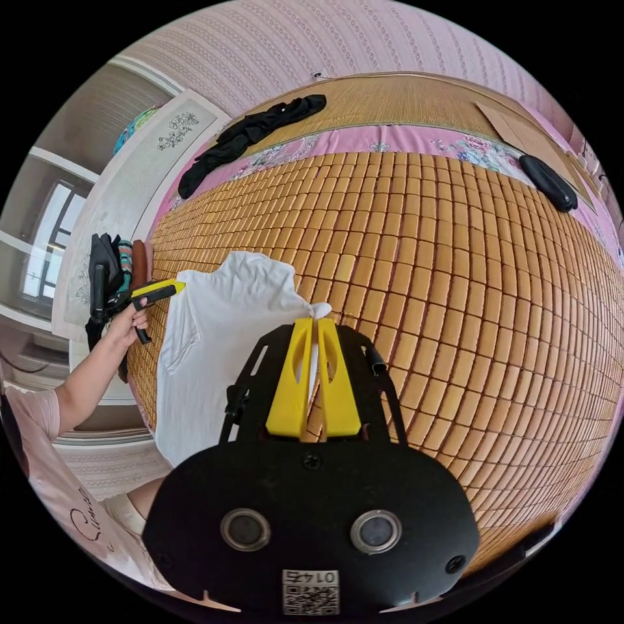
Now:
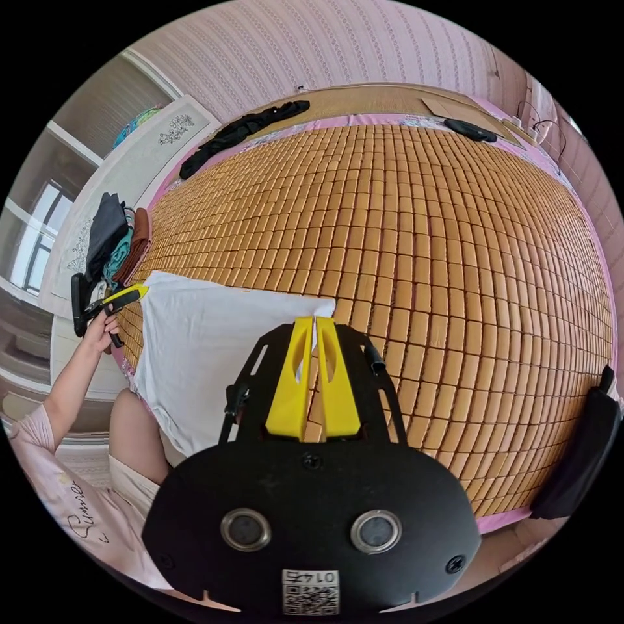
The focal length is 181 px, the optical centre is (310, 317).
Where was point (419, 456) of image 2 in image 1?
on the gripper
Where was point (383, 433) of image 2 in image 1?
on the gripper
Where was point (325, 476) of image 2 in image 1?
on the gripper
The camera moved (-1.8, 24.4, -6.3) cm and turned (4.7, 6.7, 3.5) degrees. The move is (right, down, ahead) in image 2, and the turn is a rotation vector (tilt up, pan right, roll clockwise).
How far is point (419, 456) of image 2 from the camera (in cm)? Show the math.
Match in image 1: it moves with the camera, so can't triangulate
Depth by eye ≈ 4.2 cm
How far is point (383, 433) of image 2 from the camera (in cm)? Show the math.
Match in image 1: it moves with the camera, so can't triangulate
Depth by eye ≈ 5.4 cm
